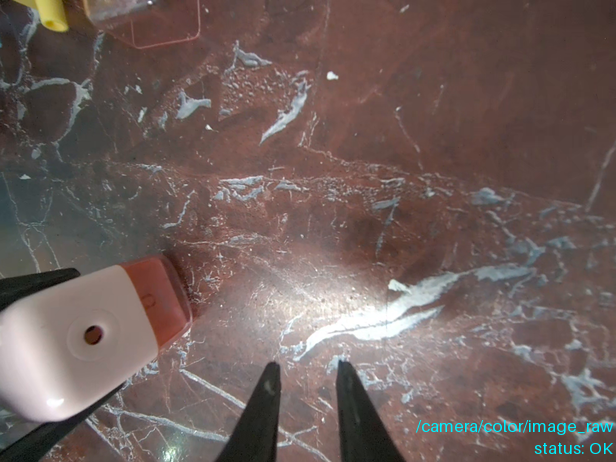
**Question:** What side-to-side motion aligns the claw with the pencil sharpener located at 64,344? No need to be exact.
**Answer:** left by 11 cm

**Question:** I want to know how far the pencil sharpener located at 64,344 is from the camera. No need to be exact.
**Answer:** 11 cm

